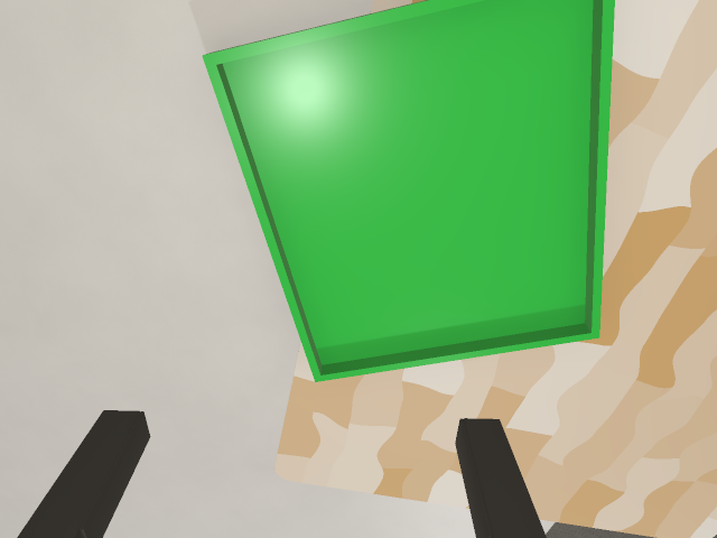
The distance between the lens and the tray at (429, 176) is 29 cm.
Of the two, point (419, 25) and point (208, 512), the one nearest the camera is point (419, 25).
The vector from point (26, 11) to point (208, 512) has a length of 43 cm.
Between point (26, 11) and point (666, 192), the one that lies farther from the camera is point (666, 192).
The z-distance from the camera to point (534, 133) is 27 cm.
The distance separating point (136, 285) and the tray at (429, 176) is roughly 21 cm.
The depth gap between point (624, 167) and the farther point (136, 285) is 5 cm.
